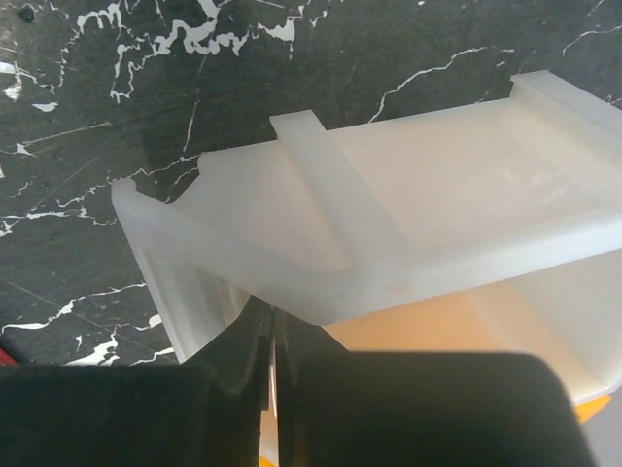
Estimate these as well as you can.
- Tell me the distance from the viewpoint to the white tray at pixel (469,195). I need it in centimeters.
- 11.9cm.
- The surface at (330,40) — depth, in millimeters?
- 129mm.
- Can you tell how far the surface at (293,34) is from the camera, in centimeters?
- 12.4cm.
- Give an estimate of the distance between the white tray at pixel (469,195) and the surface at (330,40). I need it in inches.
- 2.4in.
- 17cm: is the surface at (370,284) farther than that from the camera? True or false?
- False.
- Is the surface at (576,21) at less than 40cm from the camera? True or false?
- True.
